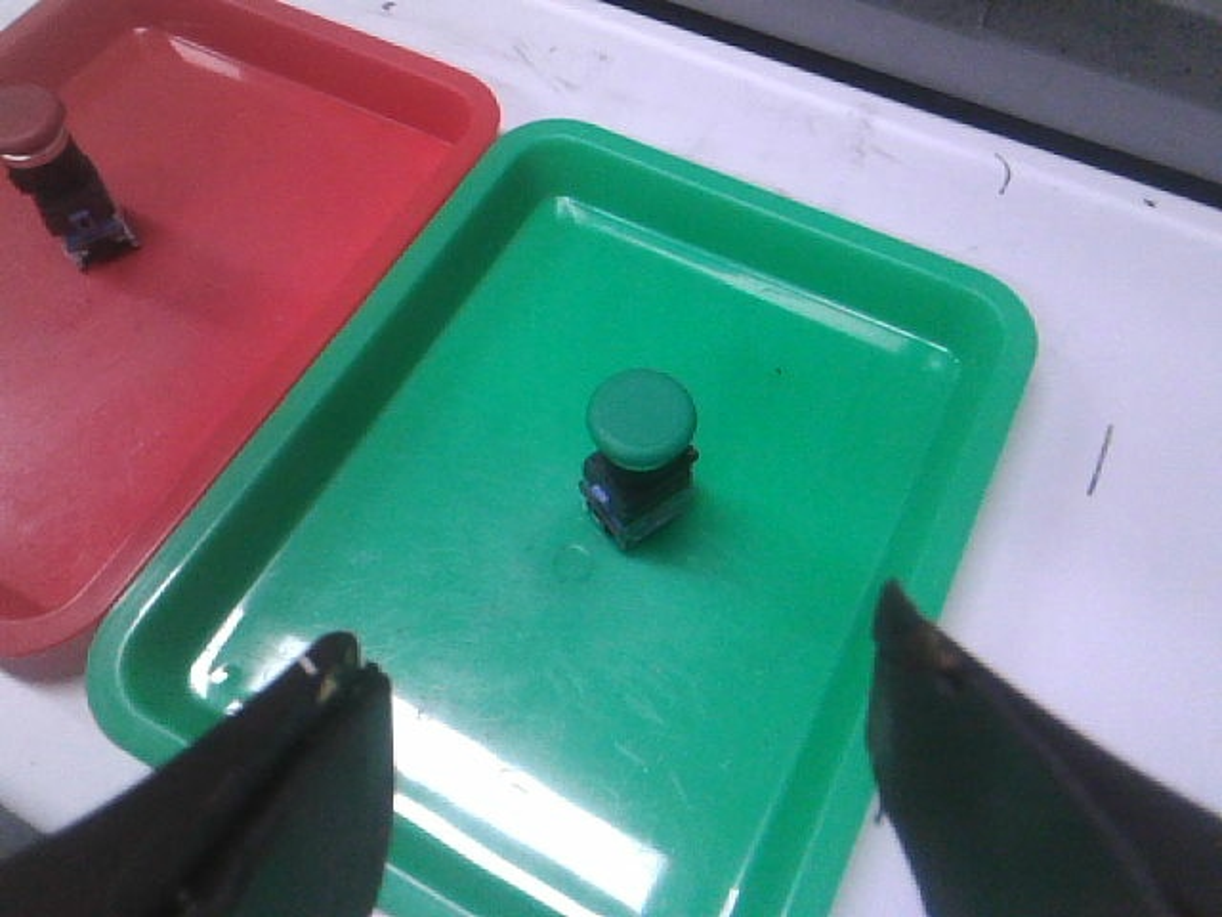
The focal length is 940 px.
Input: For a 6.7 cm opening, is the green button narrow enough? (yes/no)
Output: Yes
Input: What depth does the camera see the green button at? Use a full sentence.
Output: The estimated depth of the green button from the camera is 31.5 cm.
